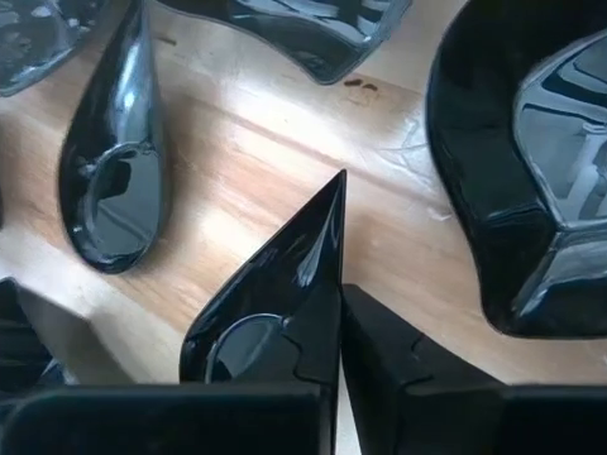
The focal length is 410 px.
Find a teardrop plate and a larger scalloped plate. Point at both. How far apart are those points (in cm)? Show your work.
Teardrop plate: at (113, 166), depth ~ 14.4 cm
Larger scalloped plate: at (584, 190), depth ~ 9.5 cm
Offset in the image plane ~ 13.4 cm
Depth offset = 14.4 - 9.5 = 4.9 cm
Straight-line distance = sqrt(offset in the image plane**2 + depth offset**2) = sqrt(13.4**2 + 4.9**2) = 14.3 cm
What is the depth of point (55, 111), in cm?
16.5
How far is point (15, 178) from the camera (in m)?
0.173
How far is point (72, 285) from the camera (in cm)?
16.2
